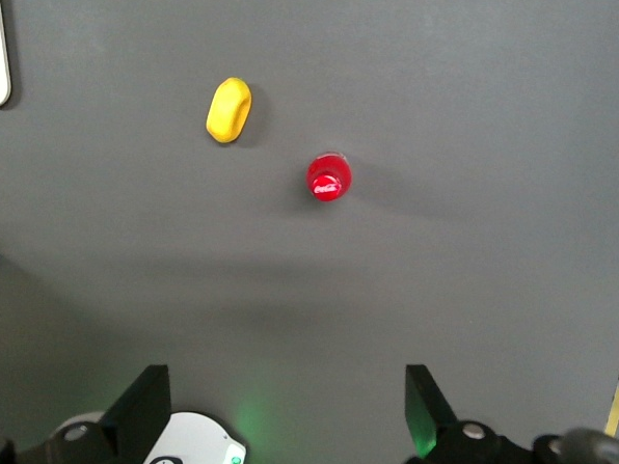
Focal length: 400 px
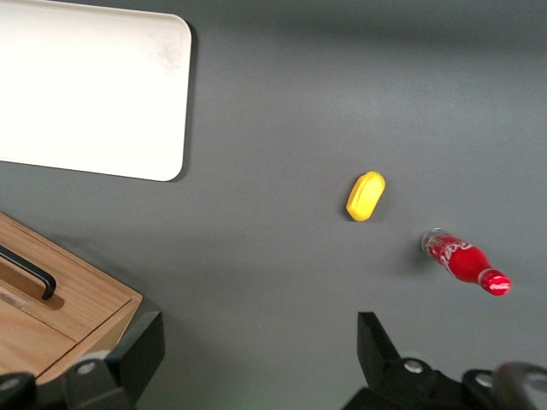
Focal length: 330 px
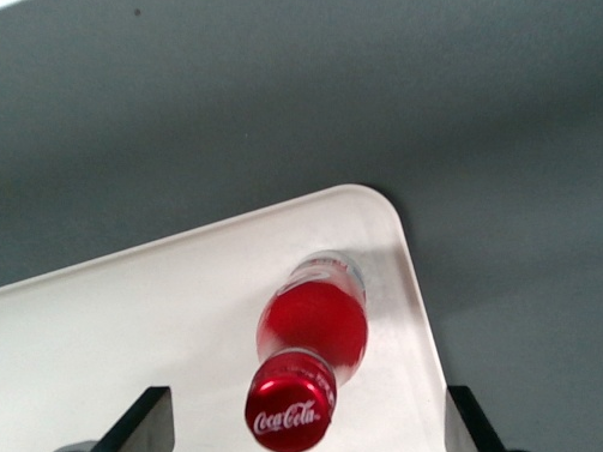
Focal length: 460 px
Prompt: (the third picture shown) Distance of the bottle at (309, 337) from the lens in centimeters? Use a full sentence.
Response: From the lens, the bottle at (309, 337) is about 18.9 cm away.

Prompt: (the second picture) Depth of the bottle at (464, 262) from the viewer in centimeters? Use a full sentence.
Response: The bottle at (464, 262) has a depth from the camera of 43.7 cm.

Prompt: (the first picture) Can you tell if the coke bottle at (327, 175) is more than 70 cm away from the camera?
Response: no

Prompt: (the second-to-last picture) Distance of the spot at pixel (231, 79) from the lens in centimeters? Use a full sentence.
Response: The camera is separated from the spot at pixel (231, 79) by 53.3 cm.

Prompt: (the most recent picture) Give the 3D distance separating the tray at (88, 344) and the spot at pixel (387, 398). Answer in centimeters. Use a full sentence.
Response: As the crow flies, the tray at (88, 344) to the spot at pixel (387, 398) is 21.5 cm.

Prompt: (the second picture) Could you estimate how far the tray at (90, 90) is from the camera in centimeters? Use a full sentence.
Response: As far as I can tell, the tray at (90, 90) is 54.2 cm from the camera.

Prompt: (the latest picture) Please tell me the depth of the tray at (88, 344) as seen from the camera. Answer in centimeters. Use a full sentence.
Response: The distance between the lens and the tray at (88, 344) is 33.3 cm.

